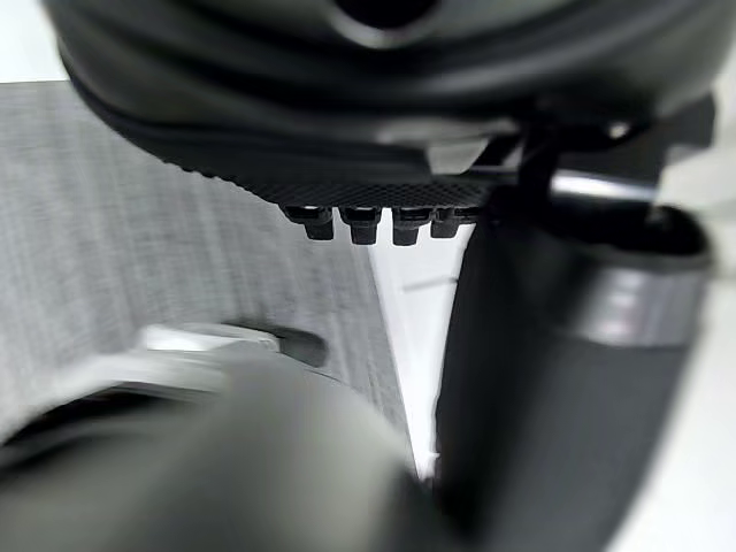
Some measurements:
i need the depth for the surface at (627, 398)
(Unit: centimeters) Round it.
Close to 5 cm.

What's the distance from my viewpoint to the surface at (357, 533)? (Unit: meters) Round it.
It's roughly 0.07 m from the lens.

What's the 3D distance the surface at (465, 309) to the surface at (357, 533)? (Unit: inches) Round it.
2 in

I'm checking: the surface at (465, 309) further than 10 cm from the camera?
No

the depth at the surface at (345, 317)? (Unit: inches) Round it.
26 in, roughly.

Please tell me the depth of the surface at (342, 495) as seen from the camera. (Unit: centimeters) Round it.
Maybe 7 cm.

